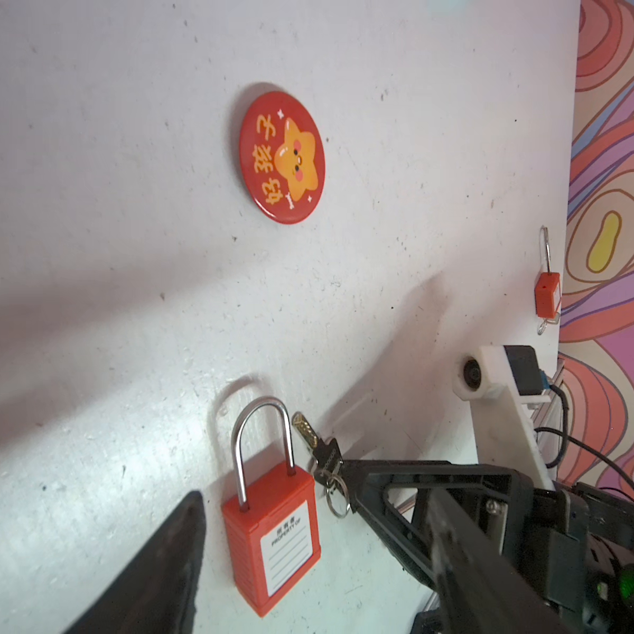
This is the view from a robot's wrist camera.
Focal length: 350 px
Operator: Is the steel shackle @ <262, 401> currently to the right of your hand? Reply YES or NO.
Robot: NO
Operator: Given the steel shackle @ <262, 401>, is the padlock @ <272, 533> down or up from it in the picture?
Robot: down
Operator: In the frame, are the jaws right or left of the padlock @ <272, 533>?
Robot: right
